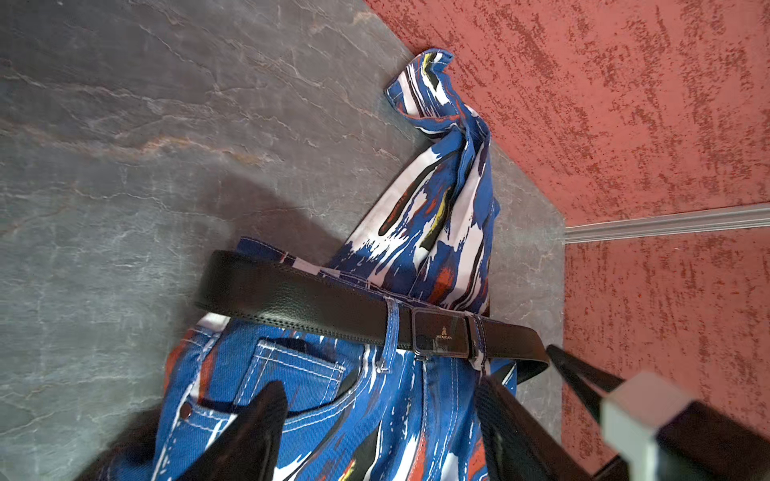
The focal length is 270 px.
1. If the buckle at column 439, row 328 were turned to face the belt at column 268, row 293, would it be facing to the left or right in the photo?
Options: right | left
left
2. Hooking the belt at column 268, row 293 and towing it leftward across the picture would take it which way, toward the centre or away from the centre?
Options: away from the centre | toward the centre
away from the centre
